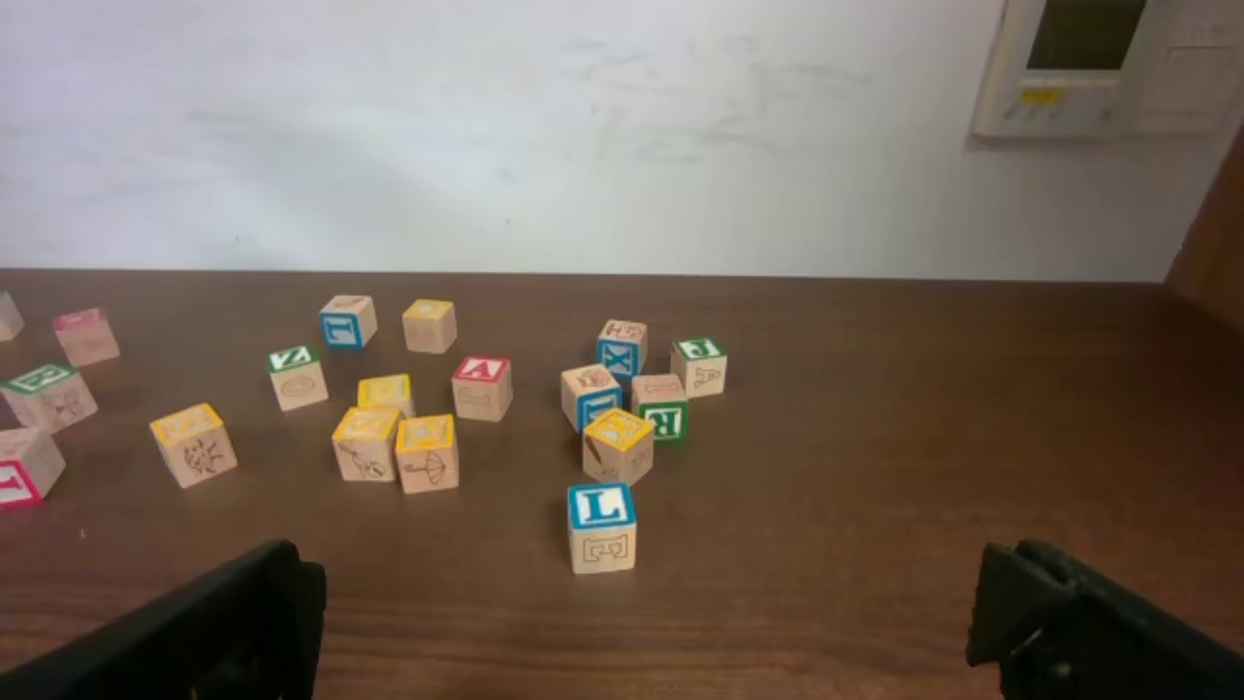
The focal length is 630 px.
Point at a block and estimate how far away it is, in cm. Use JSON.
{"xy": [603, 506], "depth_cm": 30.3}
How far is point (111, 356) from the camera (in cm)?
47.7
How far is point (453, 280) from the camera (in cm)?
61.3
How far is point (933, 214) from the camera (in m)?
0.61
